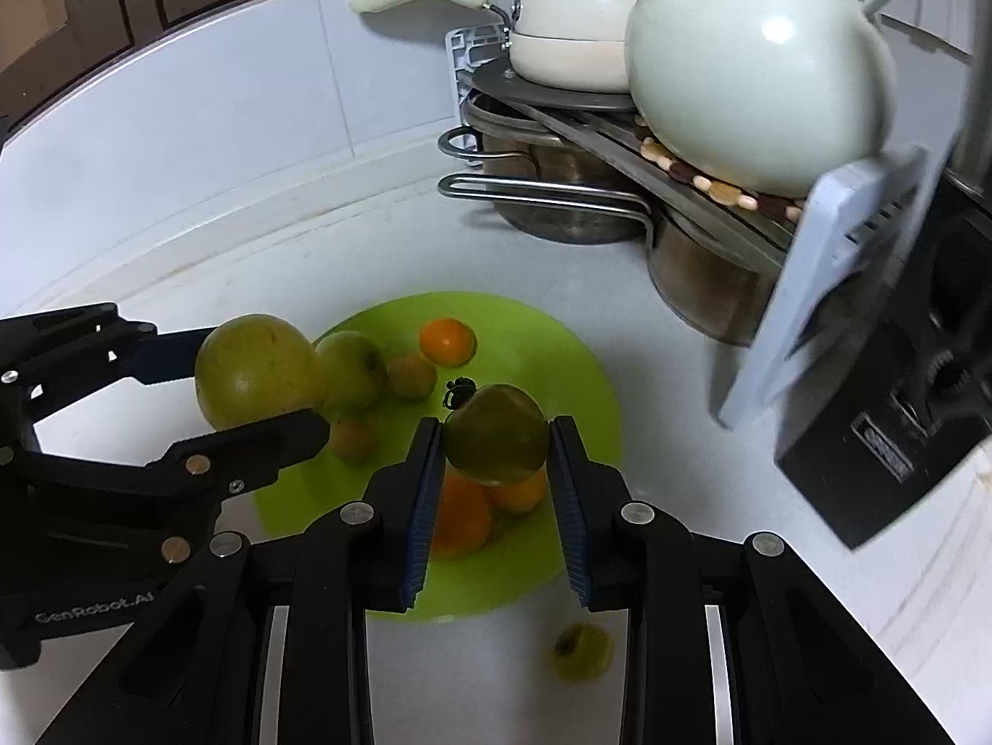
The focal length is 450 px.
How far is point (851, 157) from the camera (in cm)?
14.1
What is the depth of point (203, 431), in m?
0.268
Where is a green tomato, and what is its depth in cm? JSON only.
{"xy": [258, 368], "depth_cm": 12.2}
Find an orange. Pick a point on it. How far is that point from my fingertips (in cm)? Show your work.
Where the fingertips would meet: at (499, 430), depth ≈ 12.9 cm
Orange: at (446, 342), depth ≈ 27.7 cm
Forward = object depth − fingertip depth = 27.7 − 12.9 = 14.8 cm
Right of the fingertips ≈ -3.2 cm
Down from the fingertips ≈ -1.5 cm
Straight-line distance = √(forward² + right² + down²) = √(14.8² + (-3.2)² + (-1.5)²) = 15.2 cm
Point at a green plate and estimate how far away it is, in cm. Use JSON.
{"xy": [531, 352], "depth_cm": 28.5}
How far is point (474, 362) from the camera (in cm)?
29.3
